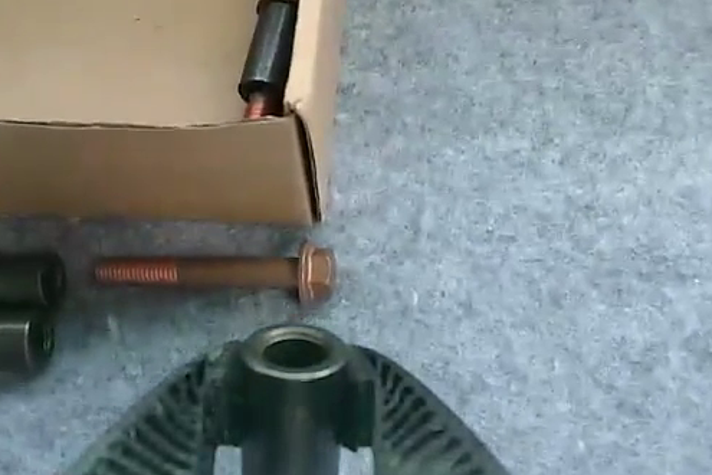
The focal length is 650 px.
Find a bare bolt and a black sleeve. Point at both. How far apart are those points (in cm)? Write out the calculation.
Bare bolt: at (213, 274), depth ≈ 19.7 cm
Black sleeve: at (281, 454), depth ≈ 11.3 cm
Offset across the image ≈ 4.2 cm
Depth offset = 19.7 - 11.3 = 8.4 cm
Distance = sqrt(offset across the image^2 + depth offset^2) = sqrt(4.2^2 + 8.4^2) = 9.4 cm
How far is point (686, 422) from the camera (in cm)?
18.6
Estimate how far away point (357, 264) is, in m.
0.210
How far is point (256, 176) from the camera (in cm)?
18.0
